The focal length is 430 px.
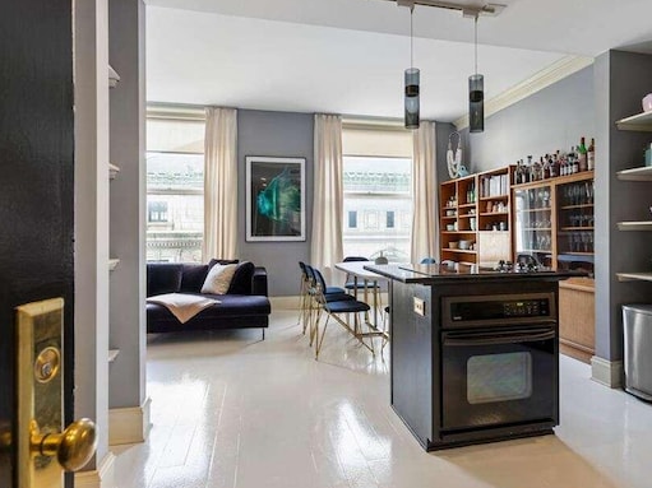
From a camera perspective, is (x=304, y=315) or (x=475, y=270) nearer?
(x=475, y=270)

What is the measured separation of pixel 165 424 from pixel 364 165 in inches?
201

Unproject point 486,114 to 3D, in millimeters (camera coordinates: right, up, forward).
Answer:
(2250, 1820, 5918)

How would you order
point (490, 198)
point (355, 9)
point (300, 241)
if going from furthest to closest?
point (300, 241)
point (490, 198)
point (355, 9)

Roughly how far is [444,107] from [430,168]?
1.01 meters

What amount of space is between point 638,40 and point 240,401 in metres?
3.81

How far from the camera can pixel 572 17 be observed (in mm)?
2682

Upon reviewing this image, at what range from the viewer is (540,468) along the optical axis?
2.05m

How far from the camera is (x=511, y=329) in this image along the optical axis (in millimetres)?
2236

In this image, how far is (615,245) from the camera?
315cm

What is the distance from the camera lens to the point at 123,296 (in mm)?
2415

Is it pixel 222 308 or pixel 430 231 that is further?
pixel 430 231

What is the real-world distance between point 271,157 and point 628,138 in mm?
4560

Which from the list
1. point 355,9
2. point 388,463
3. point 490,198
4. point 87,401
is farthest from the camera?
point 490,198

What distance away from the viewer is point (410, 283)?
216cm

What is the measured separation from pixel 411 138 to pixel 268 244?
9.27ft

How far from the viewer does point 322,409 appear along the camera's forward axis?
9.31ft

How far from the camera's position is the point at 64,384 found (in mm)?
553

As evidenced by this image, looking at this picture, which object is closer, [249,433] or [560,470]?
[560,470]

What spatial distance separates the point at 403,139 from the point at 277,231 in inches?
99.0

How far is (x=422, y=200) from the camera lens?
678cm

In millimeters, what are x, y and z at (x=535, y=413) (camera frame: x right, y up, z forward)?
(1168, -946, 2331)

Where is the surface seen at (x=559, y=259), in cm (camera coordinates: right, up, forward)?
(229, -15, 410)
